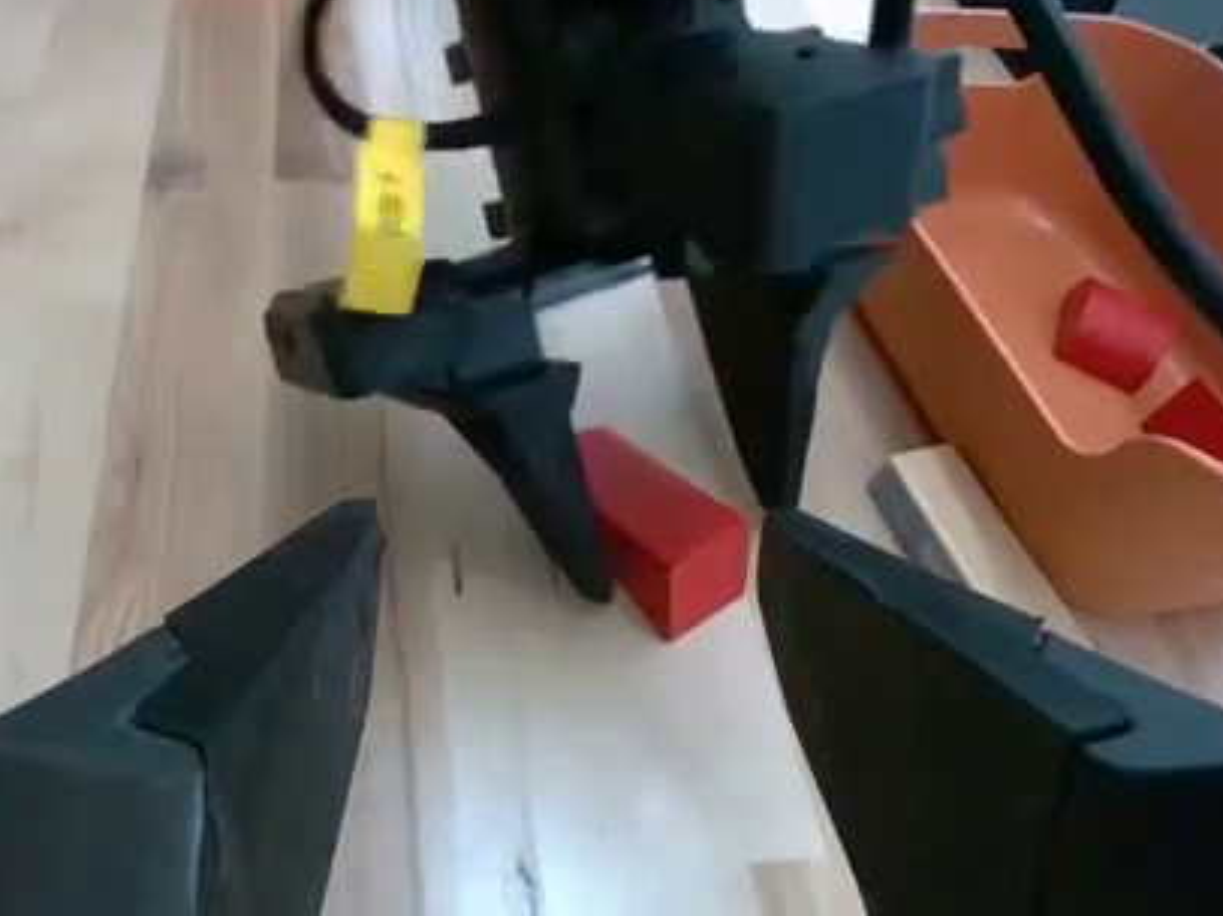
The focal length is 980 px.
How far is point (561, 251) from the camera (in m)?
0.23
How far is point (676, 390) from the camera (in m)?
0.31
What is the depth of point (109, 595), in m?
0.24
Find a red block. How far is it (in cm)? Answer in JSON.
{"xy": [658, 534], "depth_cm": 25.1}
